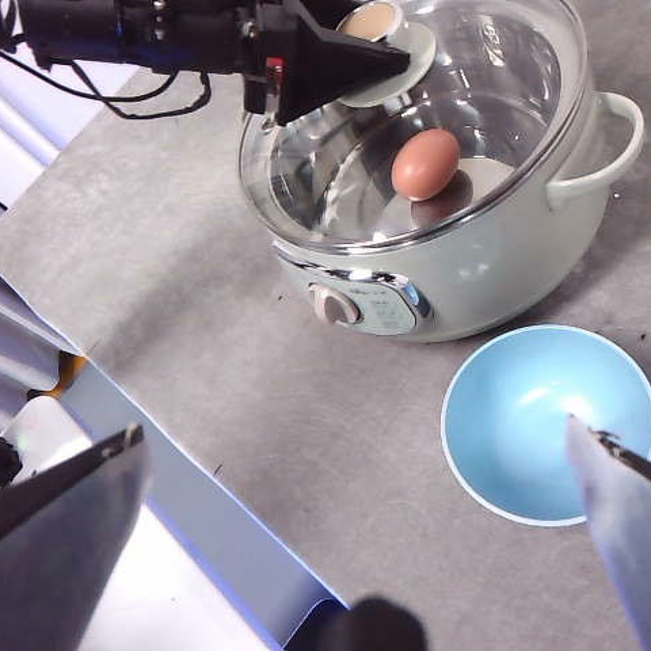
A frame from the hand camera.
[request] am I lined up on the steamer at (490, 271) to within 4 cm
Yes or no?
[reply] No
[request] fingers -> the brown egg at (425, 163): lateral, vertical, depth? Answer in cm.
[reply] 4.4 right, 2.1 up, 33.8 forward
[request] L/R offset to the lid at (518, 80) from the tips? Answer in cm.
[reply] 11.1 right
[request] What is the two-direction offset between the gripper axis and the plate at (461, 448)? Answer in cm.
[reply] 6.1 right, 13.9 down
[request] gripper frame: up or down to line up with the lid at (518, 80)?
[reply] up
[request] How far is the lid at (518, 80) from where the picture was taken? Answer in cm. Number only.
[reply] 44.0
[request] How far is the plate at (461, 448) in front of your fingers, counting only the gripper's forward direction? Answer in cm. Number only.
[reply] 21.3
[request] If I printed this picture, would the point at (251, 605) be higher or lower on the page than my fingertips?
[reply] Lower
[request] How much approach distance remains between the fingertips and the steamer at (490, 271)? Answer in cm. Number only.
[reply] 24.3
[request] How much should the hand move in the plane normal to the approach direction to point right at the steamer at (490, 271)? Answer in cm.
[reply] 7.7 right, 3.3 down
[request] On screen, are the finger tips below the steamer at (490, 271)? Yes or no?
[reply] Yes
